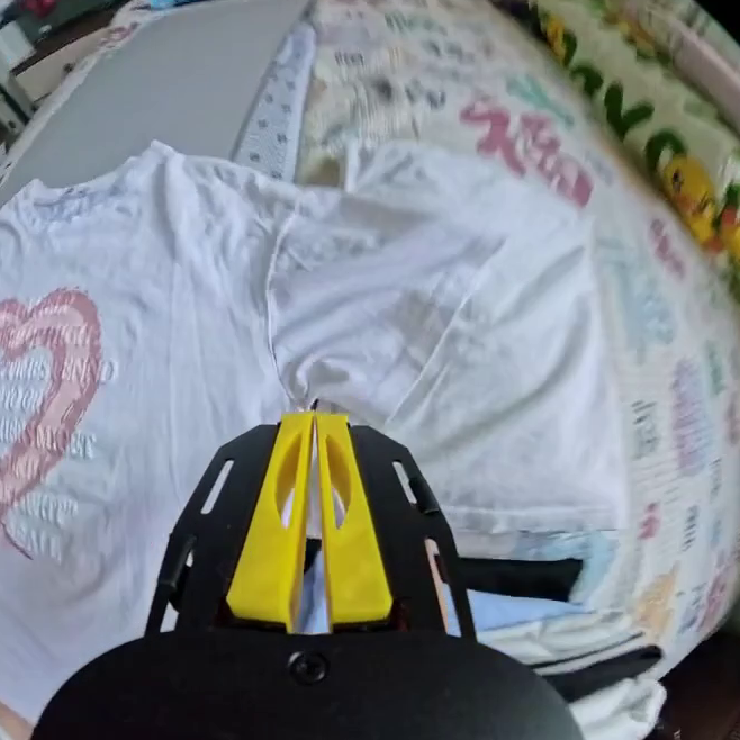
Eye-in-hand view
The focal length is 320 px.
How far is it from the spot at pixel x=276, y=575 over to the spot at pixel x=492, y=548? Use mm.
About 306 mm
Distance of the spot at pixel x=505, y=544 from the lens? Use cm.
About 29.1 cm
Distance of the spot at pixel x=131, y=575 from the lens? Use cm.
About 20.5 cm
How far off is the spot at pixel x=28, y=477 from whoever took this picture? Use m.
About 0.203 m
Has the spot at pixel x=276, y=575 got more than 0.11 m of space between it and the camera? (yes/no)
No
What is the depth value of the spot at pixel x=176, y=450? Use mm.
About 247 mm
